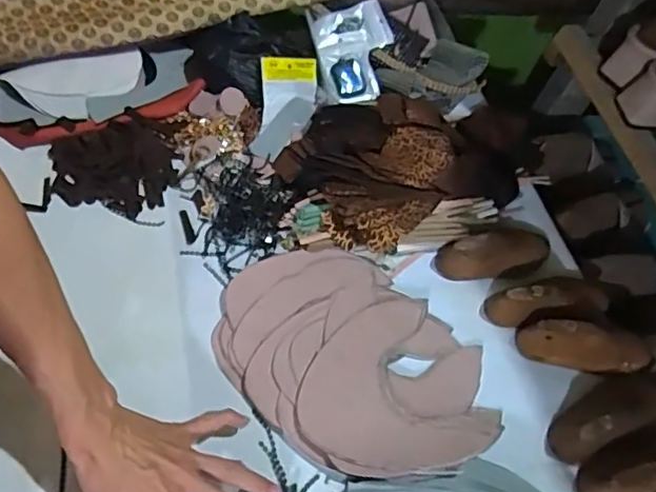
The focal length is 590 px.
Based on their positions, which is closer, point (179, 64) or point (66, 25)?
point (66, 25)

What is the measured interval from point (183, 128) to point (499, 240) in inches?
15.64

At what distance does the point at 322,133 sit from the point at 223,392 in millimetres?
312

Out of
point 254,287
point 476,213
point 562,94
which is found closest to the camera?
point 254,287

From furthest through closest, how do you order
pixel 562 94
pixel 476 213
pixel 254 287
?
pixel 562 94
pixel 476 213
pixel 254 287

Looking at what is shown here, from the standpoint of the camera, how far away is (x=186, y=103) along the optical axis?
735 mm

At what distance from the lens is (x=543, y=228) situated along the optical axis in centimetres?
77.3

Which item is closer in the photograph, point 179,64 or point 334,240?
point 334,240

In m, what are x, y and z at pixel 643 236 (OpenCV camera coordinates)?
(0.469, -0.022, 0.963)

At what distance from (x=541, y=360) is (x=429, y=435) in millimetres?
163

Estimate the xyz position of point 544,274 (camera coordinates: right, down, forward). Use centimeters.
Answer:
(25.1, 2.8, 74.7)

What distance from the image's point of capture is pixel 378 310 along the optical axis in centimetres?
66.6

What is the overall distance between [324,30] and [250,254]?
33.9 cm

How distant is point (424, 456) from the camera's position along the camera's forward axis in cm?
58.8

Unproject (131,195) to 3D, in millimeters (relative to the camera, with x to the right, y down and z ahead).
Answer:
(-232, -60, 675)

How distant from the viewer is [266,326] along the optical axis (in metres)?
0.633

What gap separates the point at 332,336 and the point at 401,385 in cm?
8.3

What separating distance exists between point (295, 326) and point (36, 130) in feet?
1.303

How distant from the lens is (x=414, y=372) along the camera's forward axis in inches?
25.78

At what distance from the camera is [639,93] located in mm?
706

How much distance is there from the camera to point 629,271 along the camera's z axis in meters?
0.812

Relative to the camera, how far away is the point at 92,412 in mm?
465

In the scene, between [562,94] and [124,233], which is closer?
[124,233]
